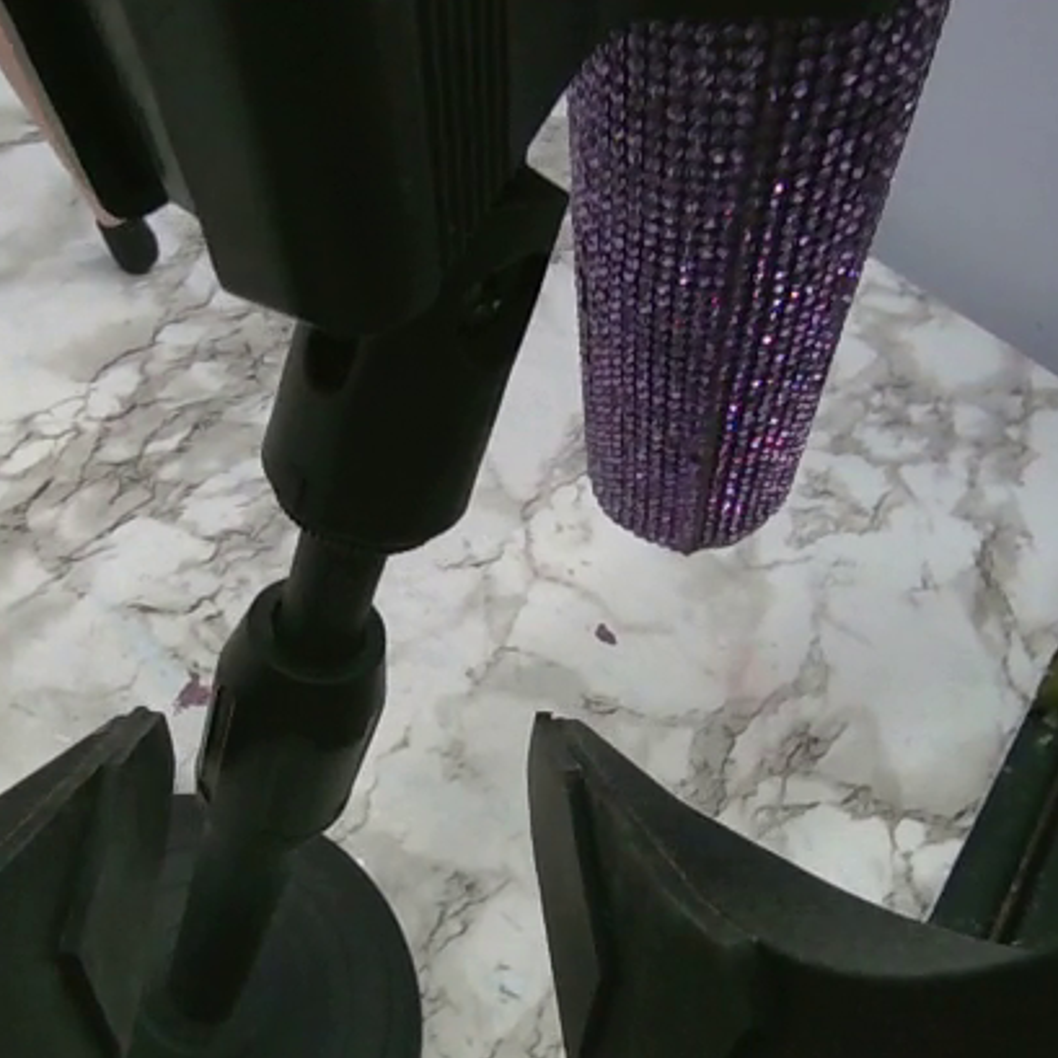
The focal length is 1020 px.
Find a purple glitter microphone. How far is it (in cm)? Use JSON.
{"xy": [733, 148], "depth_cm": 10.6}
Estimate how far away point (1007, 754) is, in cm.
39.0
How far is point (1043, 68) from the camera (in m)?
0.591
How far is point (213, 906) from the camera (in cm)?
19.7
